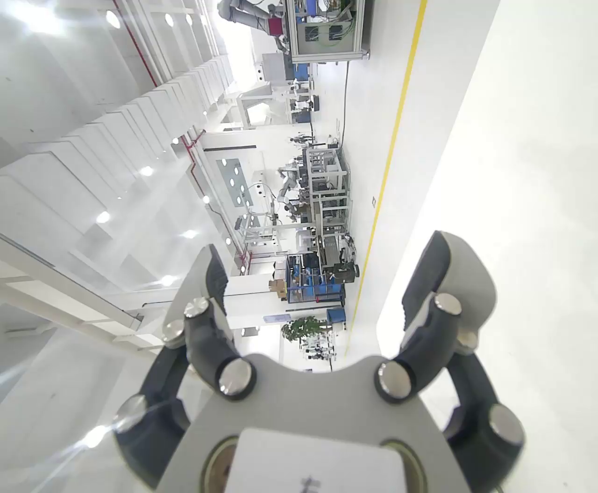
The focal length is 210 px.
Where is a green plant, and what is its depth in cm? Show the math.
Pixel: (302, 327)
Edge pixels: (282, 334), (320, 321)
Size in pixels = sqrt((320 - 282)^2 + (334 - 321)^2) = 40 px
True size: about 109.0 cm
Distance from the camera = focal length * true size / size in pixels = 210 * 109.0 / 40 = 572.2 cm
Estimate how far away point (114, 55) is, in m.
4.39
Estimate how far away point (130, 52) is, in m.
4.73
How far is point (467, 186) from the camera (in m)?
0.30
